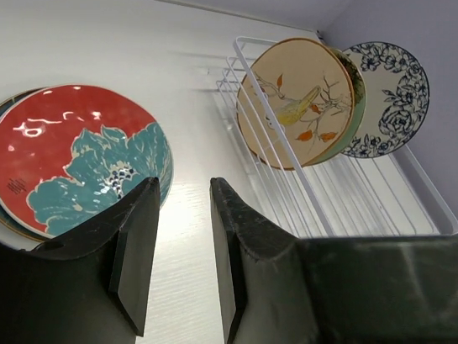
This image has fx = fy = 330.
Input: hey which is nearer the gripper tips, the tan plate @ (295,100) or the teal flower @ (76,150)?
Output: The teal flower.
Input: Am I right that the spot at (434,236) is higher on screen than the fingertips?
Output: No.
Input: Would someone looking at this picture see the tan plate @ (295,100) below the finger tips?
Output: No.
